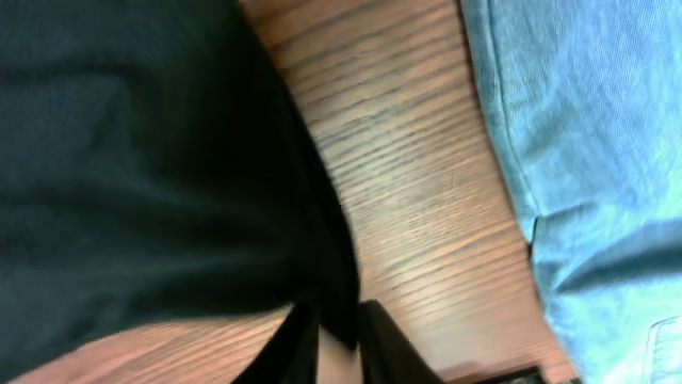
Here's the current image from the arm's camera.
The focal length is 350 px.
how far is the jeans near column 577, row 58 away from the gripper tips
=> 11.9 cm.
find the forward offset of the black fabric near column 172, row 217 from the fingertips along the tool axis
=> 7.1 cm.
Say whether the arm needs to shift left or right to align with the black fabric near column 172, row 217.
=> Left.
